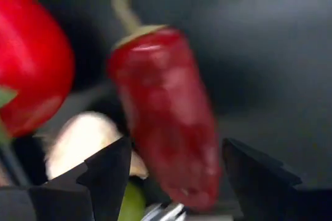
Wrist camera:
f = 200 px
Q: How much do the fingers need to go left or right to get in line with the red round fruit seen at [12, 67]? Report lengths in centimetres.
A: Best guess: 7.0 centimetres to the left.
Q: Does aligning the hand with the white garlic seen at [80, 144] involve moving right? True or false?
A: False.
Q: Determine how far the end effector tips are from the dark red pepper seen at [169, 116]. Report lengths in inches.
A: About 0.9 inches.
